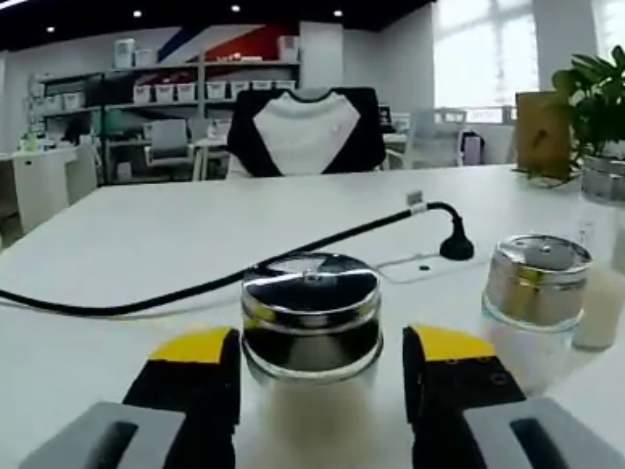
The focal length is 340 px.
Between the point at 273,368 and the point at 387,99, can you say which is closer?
the point at 273,368

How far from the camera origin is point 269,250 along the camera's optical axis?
1.214 feet

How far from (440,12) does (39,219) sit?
4872 millimetres

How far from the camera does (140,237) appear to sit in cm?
39.8

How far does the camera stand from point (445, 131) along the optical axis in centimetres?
216.8

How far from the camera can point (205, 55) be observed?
4.25 meters

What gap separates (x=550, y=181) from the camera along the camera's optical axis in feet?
2.43

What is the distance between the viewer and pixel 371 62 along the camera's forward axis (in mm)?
4734

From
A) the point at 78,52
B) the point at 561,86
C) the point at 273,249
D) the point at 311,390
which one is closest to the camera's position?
the point at 311,390

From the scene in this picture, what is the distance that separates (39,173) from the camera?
216.7 cm

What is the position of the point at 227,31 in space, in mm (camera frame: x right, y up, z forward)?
(-1302, 2957, 4264)

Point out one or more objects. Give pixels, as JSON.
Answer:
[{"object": "black cable", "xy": [190, 292]}]

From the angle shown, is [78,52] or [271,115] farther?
[78,52]

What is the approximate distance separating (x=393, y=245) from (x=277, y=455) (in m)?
0.29

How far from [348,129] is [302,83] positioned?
4.01 m

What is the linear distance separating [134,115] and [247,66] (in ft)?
5.92

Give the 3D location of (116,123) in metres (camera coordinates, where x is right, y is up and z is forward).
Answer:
(-2.007, 1.046, 2.891)

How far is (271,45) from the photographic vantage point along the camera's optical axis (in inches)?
173.77
